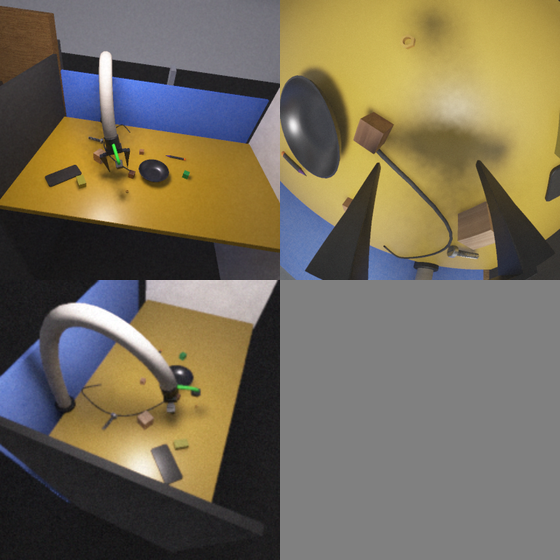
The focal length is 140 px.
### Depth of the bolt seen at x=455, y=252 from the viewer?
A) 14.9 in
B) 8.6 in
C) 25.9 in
B) 8.6 in

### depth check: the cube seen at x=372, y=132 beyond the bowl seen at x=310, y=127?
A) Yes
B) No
B) No

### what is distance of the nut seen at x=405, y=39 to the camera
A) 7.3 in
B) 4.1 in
B) 4.1 in

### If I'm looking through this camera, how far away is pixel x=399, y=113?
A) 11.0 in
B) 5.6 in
B) 5.6 in

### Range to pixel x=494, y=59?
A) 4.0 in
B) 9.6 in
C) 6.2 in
A) 4.0 in

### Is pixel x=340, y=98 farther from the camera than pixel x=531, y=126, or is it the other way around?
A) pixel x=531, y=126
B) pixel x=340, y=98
B) pixel x=340, y=98

